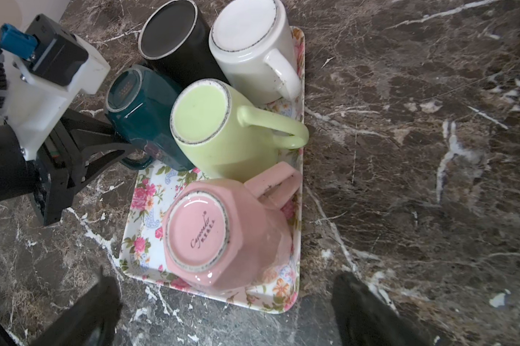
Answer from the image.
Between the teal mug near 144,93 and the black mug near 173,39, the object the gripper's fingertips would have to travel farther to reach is the black mug.
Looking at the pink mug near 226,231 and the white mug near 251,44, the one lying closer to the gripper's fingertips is the pink mug.
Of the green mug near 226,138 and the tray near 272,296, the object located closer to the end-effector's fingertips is the green mug.
